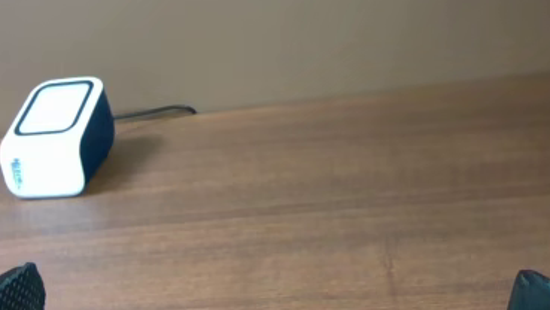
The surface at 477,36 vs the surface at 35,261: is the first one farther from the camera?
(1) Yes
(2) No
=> 1
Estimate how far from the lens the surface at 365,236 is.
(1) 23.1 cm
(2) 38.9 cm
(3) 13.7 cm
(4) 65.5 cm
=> 2
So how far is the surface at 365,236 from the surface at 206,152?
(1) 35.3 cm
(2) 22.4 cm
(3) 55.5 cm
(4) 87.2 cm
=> 2
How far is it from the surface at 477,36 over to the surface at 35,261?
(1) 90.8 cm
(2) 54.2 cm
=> 2
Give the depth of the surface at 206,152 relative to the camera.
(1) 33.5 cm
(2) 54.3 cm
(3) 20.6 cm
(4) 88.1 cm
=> 2
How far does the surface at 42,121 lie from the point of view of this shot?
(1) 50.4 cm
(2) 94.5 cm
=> 1
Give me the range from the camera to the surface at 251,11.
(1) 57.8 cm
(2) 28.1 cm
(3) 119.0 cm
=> 1
